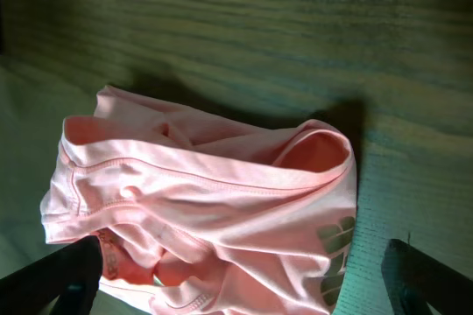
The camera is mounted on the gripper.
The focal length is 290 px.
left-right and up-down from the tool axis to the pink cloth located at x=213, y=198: left 2.0 centimeters; down 3.4 centimeters
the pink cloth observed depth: 19.1 centimeters
